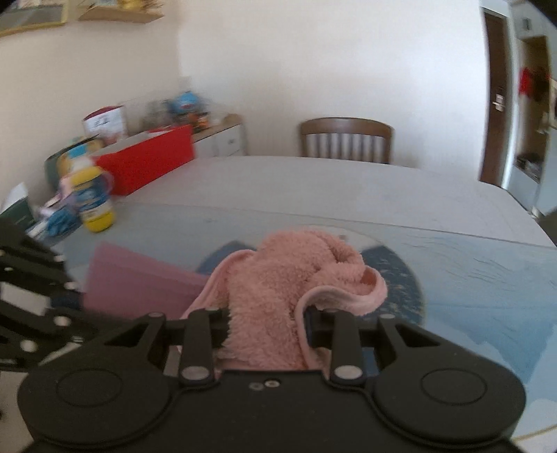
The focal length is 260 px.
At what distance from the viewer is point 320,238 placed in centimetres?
15.2

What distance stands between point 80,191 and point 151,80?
1011mm

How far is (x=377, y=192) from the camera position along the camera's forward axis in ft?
1.443

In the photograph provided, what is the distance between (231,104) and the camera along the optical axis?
1.257 meters

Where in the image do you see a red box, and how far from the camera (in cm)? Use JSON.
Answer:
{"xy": [146, 164], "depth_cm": 58.2}

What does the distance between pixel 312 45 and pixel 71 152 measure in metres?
1.134

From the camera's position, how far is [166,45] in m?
1.024

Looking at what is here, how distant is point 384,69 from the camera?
0.945 m

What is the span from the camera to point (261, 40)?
1024 mm

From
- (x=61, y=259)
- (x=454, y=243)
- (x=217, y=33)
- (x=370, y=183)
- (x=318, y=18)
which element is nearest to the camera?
(x=61, y=259)

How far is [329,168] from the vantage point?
1.839ft

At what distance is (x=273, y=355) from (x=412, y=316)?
17.4 centimetres

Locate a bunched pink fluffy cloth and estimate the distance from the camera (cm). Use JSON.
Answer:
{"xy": [288, 288], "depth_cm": 11.7}

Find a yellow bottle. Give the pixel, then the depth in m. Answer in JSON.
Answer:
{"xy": [91, 199], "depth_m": 0.362}

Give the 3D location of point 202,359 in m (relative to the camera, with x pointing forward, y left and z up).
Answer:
(0.062, 0.019, -0.033)

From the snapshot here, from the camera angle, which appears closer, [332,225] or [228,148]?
[332,225]

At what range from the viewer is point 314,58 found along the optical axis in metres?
1.018

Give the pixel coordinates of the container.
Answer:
(139, 283)

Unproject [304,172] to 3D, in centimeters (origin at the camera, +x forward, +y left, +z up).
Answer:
(55.1, -6.9, 14.1)

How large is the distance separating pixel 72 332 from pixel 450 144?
1.457 meters

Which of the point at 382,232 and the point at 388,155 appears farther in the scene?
the point at 388,155
